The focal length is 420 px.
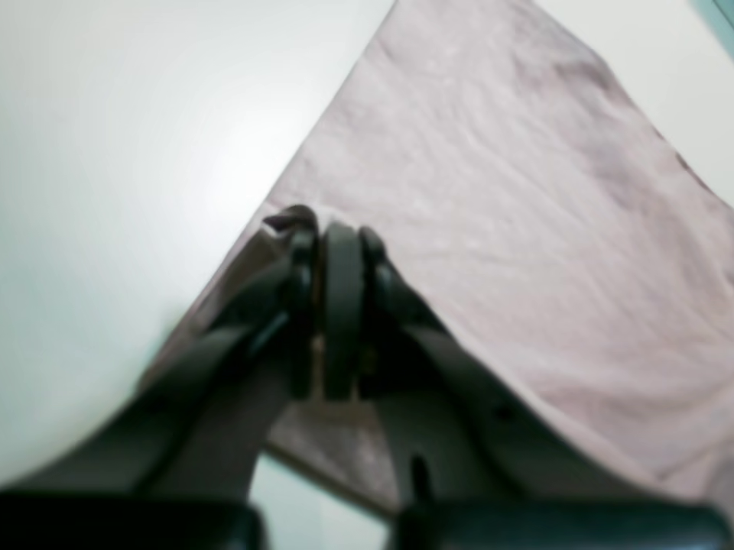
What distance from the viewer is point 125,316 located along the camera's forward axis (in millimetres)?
165

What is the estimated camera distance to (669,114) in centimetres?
36.7

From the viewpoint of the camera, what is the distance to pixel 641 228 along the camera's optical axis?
12.80 inches

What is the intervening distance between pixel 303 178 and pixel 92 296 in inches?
4.41

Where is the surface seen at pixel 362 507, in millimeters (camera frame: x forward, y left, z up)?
(195, 2, -110)

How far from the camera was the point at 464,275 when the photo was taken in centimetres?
24.6

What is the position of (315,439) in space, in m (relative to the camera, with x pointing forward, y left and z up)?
(0.191, 0.024, -0.077)

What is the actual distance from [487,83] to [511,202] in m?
0.082

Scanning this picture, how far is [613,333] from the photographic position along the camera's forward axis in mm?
294

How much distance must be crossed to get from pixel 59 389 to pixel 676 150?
0.451 m

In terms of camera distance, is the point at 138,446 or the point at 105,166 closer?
the point at 138,446

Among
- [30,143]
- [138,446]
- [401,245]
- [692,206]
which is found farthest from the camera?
[692,206]

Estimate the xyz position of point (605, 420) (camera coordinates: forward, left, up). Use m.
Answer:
(0.279, -0.152, -0.094)

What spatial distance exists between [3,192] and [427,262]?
0.654 feet

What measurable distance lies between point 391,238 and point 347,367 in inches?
5.35

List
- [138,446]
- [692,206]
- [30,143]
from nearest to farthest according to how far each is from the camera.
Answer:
[138,446] < [30,143] < [692,206]

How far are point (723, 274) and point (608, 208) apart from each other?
0.439 feet

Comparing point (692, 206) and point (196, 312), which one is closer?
point (196, 312)

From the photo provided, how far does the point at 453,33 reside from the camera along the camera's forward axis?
277 mm

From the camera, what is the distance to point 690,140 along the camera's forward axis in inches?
14.71

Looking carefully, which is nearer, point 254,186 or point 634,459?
point 254,186

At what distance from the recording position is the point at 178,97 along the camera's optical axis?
192 millimetres

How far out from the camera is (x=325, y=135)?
0.223 m
